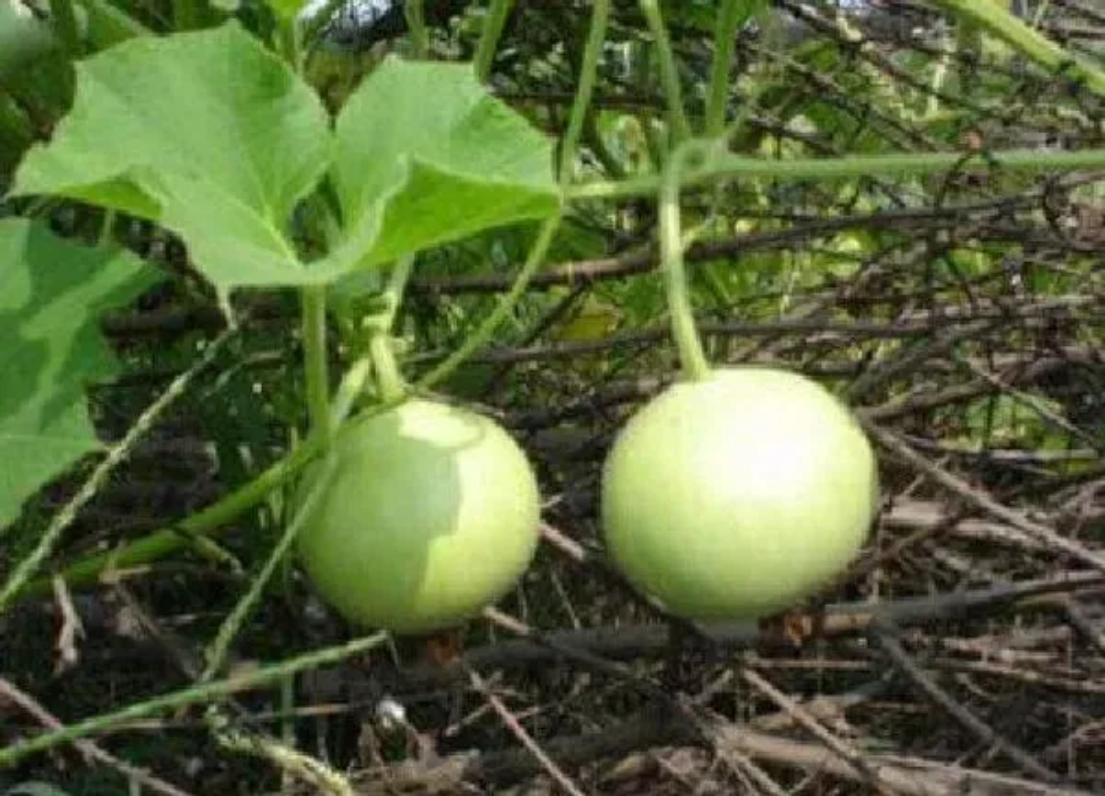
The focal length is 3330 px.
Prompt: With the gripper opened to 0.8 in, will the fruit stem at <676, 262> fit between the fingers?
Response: yes

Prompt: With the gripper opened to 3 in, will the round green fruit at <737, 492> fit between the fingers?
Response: no

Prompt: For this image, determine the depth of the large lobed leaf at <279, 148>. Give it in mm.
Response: around 1359 mm

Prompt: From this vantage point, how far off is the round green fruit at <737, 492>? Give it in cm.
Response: around 138.2 cm

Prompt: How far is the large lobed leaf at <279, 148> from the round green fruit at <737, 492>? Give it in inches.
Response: around 9.3 in

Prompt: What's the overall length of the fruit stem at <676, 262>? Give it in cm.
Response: around 9.9 cm

